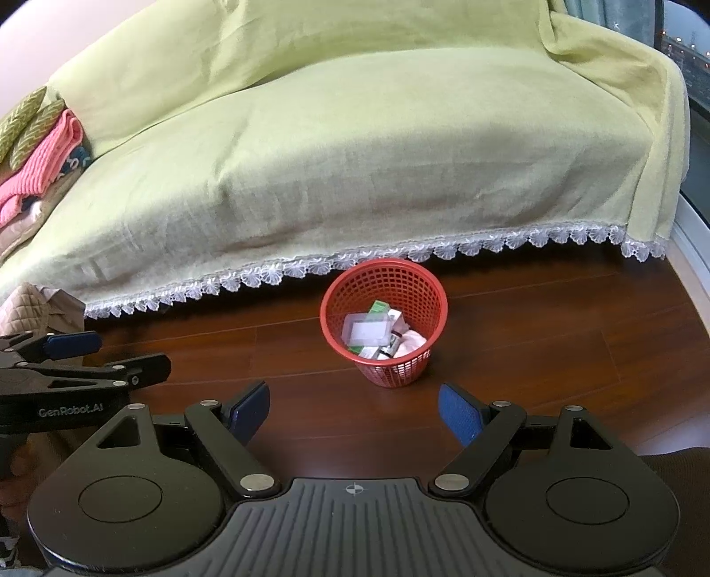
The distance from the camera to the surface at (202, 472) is 2.2 inches.
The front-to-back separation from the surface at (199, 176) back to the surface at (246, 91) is 4.4 inches.
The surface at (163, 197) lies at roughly 10.2 inches from the camera.
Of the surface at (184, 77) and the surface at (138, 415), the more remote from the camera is the surface at (184, 77).
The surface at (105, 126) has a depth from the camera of 16.2 inches.
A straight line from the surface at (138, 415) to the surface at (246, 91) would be 17.7 inches long.
